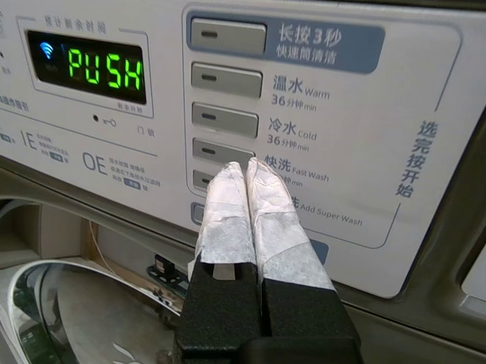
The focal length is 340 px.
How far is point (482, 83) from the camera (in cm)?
10.3
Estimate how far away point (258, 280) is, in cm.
8.6
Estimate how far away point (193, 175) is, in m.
0.17
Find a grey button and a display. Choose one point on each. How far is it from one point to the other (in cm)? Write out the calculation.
Grey button: at (228, 120), depth ≈ 14.8 cm
Display: at (91, 66), depth ≈ 16.9 cm
Offset across the image ≈ 7.4 cm
Depth offset = 16.9 − 14.8 = 2.1 cm
Straight-line distance = √(offset across the image² + depth offset²) = √(7.4² + 2.1²) = 7.7 cm
